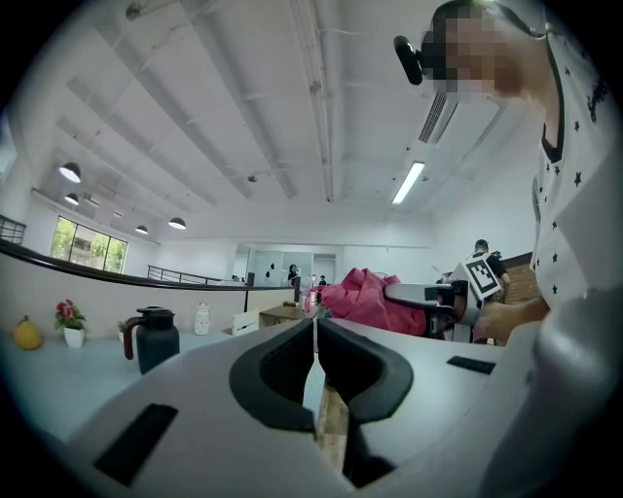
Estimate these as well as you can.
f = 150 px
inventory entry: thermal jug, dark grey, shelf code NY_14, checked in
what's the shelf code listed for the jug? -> the shelf code is NY_14.
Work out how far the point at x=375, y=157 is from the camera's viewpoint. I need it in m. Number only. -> 2.52
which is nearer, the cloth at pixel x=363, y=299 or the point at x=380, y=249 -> cloth at pixel x=363, y=299
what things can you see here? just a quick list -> dark jug, potted flowers, yellow fruit-like object, pink cloth, gripper, person
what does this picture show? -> a wide fisheye view past black gripper jaws of a person in a white star-print top handling a device by a pink cloth in a big white room.
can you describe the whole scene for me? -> it's a bright indoor space with a white beamed ceiling, hanging lamps and a window on the left. a dark jug, a small potted plant and a yellow fruit-like object sit on a pale surface, with black gripper jaws in front. on the right, someone in a star-patterned white top is holding a device near a bunched-up pink cloth.
